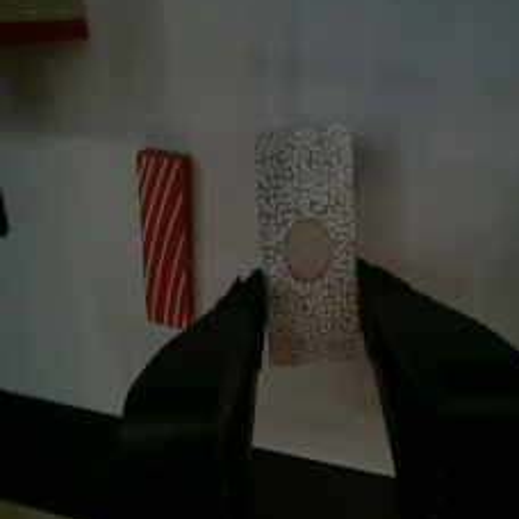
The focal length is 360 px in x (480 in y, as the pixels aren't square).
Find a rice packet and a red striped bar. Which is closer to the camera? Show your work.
Rice packet: at (303, 242), depth ≈ 13.2 cm
Red striped bar: at (165, 233), depth ≈ 19.6 cm
Depths: 13.2 < 19.6
Closer: rice packet
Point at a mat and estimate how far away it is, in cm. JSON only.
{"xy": [454, 201], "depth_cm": 17.1}
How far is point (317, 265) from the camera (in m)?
0.13
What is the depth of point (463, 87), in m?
0.16
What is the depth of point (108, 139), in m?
0.20
